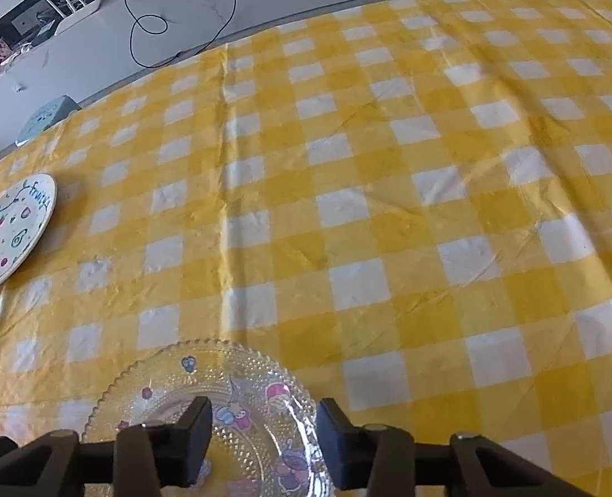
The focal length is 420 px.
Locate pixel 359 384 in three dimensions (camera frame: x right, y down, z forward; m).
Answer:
(0.027, 0.066, 0.198)

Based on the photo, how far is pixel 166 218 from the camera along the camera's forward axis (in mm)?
297

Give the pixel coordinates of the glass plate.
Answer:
[183,379]

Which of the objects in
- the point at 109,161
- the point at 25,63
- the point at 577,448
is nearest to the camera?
the point at 577,448

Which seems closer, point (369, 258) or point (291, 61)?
point (369, 258)

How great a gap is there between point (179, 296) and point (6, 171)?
39.5 cm

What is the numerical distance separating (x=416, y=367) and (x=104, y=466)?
15.6 cm

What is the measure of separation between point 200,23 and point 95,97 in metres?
0.48

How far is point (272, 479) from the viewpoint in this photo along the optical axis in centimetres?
17.6

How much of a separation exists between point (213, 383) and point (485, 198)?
0.19 m

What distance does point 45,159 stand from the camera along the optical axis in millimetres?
419

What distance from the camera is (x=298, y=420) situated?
18.8 cm

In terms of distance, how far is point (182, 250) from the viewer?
0.903 ft

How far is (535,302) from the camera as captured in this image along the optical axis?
7.78 inches

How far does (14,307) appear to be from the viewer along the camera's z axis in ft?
0.97

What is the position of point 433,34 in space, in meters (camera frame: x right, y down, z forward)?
(0.125, -0.209, 0.355)

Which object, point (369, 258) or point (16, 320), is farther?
point (16, 320)

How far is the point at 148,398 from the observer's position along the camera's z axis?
0.20 m
